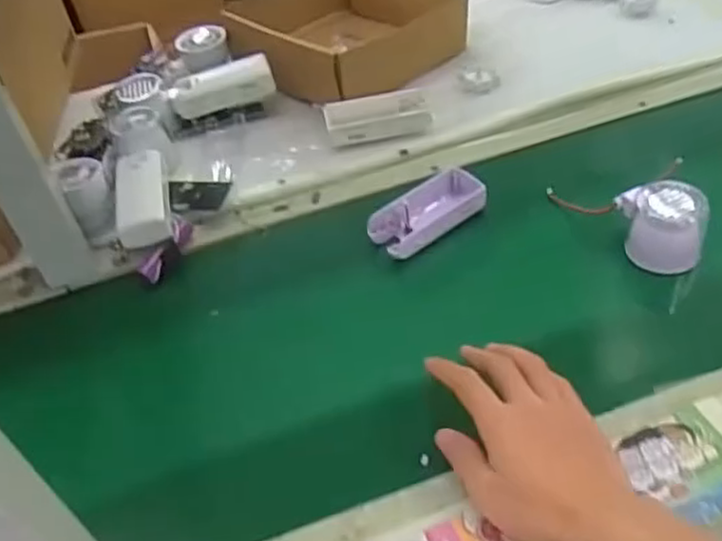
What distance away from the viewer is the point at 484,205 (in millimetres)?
656

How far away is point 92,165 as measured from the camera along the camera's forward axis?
0.681 m

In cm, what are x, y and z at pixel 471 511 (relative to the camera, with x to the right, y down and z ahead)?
(6.8, 14.8, 44.5)

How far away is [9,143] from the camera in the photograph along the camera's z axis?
55.3cm

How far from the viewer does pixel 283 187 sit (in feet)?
2.321

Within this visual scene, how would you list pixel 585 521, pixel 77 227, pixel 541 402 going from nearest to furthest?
pixel 585 521 < pixel 541 402 < pixel 77 227

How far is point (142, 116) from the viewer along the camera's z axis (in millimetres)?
741

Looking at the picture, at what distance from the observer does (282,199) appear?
0.704 meters

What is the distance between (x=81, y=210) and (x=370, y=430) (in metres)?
0.329

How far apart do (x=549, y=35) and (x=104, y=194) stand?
53.4 cm

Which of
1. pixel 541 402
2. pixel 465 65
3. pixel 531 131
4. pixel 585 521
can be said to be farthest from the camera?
pixel 465 65

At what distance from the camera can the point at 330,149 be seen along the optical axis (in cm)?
73.3

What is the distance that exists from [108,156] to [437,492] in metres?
0.471

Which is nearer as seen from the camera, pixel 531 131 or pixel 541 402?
pixel 541 402

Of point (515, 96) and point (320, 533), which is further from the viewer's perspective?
point (515, 96)

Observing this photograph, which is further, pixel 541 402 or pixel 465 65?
pixel 465 65

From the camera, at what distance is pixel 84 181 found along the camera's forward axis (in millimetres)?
661

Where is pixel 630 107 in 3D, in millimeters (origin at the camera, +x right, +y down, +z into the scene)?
(284, -172, 764)

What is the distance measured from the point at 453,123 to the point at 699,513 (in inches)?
17.19

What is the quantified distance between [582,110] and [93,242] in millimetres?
507

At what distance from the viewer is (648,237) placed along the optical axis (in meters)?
0.584

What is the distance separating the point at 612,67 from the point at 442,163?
0.229 metres

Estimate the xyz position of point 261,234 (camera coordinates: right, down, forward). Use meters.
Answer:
(-0.089, -0.032, 0.658)
